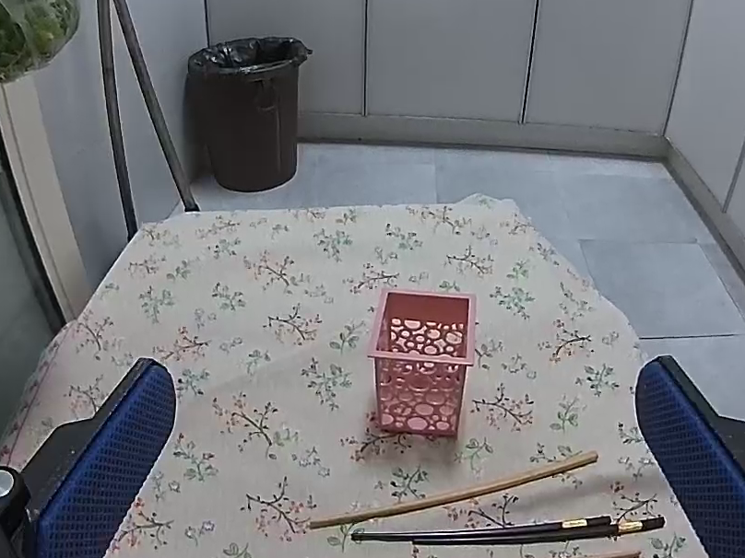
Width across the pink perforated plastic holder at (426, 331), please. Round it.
7 cm
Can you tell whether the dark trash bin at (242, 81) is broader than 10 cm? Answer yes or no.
yes
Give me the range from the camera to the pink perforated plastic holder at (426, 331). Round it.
47 cm
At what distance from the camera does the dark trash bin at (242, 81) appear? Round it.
111 cm
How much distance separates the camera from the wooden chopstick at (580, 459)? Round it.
42 cm
